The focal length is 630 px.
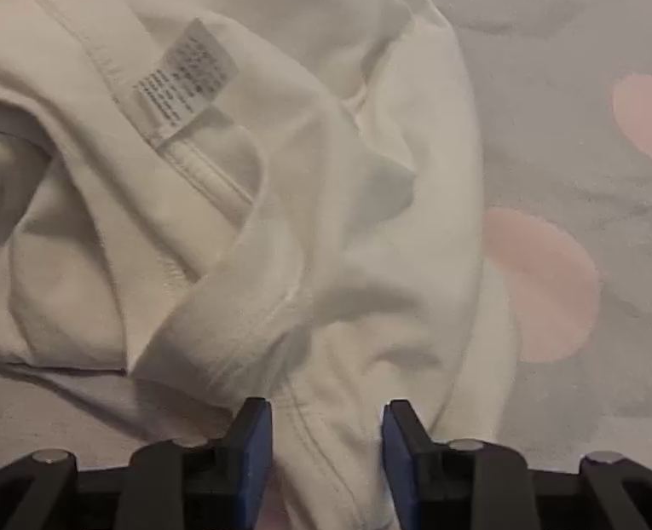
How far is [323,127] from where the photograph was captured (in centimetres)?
20.0

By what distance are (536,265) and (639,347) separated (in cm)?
5.4

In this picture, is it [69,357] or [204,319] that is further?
[69,357]

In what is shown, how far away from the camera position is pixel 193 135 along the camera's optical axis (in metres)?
0.204

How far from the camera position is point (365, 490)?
0.154 m

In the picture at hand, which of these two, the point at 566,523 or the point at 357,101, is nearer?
the point at 566,523

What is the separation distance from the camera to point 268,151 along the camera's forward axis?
0.201 metres

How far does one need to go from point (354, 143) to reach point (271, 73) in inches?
1.45

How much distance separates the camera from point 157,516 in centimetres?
7.4

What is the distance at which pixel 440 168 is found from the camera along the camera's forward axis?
9.06 inches

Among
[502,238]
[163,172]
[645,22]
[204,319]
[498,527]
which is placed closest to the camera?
[498,527]

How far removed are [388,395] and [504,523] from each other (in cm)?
9.3

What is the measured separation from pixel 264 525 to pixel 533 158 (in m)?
0.195

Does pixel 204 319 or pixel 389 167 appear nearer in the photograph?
pixel 204 319

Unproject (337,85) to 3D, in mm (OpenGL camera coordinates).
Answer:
(4, 73, -255)

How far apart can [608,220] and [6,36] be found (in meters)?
0.255

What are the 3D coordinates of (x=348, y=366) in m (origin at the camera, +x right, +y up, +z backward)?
(0.006, -0.026, -0.163)

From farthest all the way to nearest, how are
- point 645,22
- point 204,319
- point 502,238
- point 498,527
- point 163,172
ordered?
point 645,22, point 502,238, point 163,172, point 204,319, point 498,527

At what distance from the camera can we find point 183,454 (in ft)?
0.306

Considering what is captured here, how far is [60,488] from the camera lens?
0.078 meters

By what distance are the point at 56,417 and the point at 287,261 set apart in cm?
11.4

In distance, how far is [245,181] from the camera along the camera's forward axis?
20.2 centimetres

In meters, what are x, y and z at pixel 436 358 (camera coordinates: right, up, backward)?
(0.030, -0.025, -0.172)
